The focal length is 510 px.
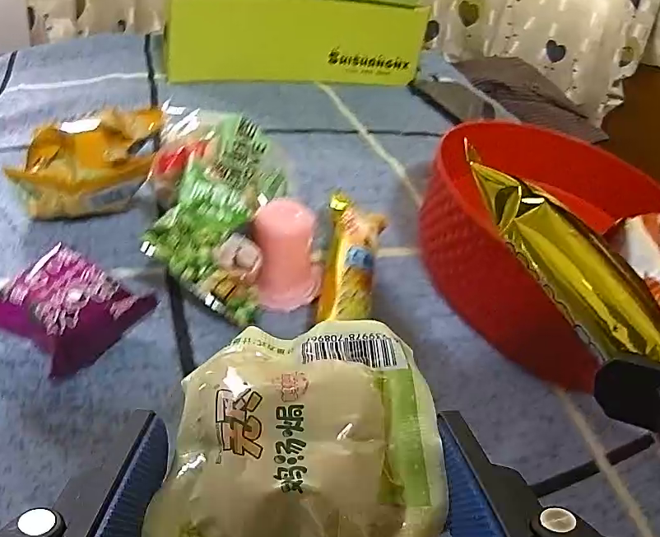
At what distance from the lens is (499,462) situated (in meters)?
0.19

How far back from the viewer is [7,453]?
155mm

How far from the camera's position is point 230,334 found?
0.22 metres

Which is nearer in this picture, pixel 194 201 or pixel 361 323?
pixel 361 323

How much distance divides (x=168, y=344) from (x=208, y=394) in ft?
0.37

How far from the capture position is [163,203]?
0.27 metres

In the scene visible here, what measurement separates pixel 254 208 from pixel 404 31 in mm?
357

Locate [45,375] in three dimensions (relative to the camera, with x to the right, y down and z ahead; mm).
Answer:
(-119, 45, 186)

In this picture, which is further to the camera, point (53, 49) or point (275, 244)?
point (53, 49)

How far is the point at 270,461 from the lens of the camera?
9.5 cm

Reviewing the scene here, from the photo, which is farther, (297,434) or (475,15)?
(475,15)

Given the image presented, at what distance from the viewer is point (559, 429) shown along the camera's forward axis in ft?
0.69

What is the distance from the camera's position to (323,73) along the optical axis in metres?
0.50

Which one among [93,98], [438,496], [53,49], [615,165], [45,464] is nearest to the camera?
[438,496]

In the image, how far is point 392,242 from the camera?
29.8cm

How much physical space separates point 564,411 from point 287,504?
0.585 feet

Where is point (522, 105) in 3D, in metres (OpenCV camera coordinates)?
(0.298, -0.251, 0.715)

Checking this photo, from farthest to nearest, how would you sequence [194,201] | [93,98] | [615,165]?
1. [93,98]
2. [615,165]
3. [194,201]

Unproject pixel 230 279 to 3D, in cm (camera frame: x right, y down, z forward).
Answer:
(-4.4, 0.5, 22.1)

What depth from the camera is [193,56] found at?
0.44m

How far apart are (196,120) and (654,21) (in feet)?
3.43

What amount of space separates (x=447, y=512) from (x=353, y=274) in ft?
0.49
